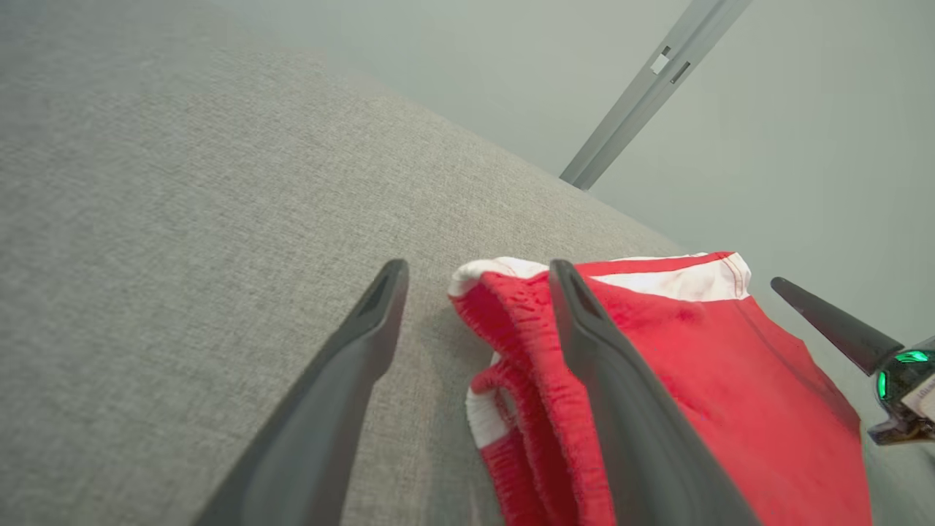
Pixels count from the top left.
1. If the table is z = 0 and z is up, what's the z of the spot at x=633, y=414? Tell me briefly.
Its height is 7.7 centimetres.
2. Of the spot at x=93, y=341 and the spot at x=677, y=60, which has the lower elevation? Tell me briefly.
The spot at x=93, y=341 is lower.
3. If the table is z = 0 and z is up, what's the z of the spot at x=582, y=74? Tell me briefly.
It's 2.3 centimetres up.
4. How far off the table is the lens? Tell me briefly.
It's 12.5 centimetres up.
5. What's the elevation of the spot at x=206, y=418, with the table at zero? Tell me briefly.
Its height is 0.0 centimetres.
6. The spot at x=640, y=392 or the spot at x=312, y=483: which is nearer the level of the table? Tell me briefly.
It's the spot at x=312, y=483.
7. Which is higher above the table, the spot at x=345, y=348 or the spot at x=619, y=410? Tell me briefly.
The spot at x=619, y=410 is higher.
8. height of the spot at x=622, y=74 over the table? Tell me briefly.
It's 5.0 centimetres up.
